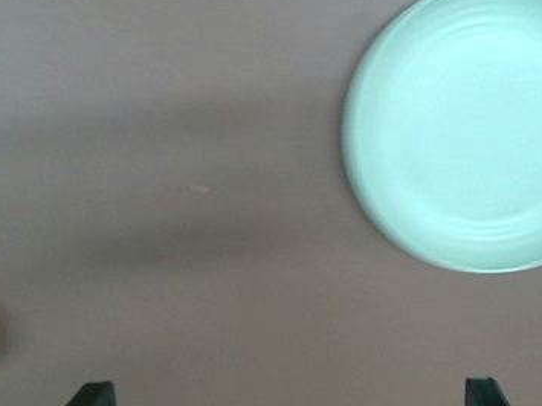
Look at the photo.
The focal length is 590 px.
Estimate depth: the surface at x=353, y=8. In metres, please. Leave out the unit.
0.442
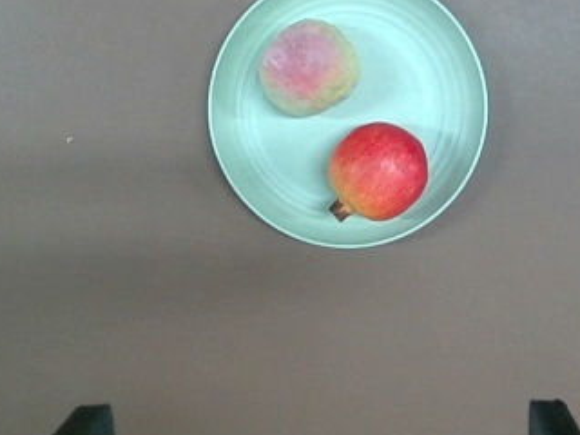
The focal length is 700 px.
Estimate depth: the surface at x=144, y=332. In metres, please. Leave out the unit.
0.640
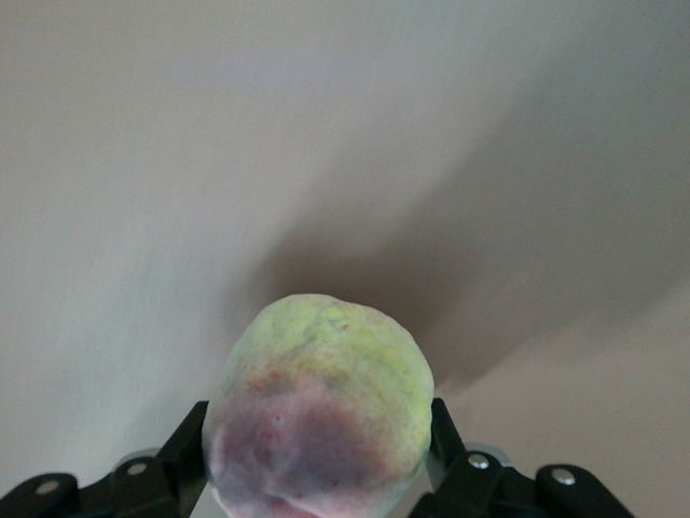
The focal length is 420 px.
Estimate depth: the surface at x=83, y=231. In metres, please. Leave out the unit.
0.163
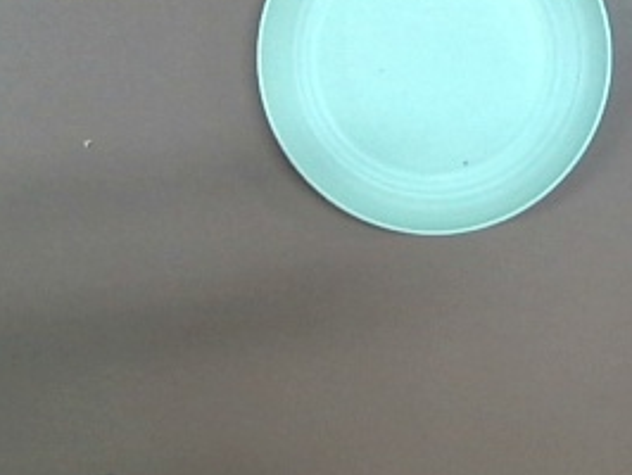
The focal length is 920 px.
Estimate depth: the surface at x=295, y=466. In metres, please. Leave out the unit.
0.672
